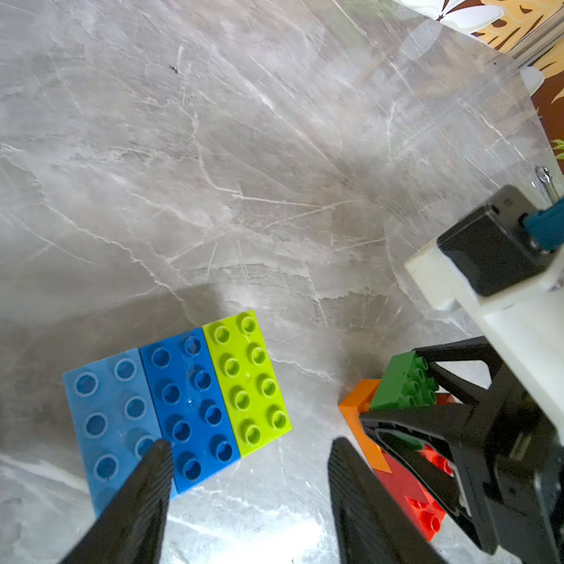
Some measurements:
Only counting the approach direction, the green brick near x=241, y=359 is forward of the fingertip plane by 3 in.
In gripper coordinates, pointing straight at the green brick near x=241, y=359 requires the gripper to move down.
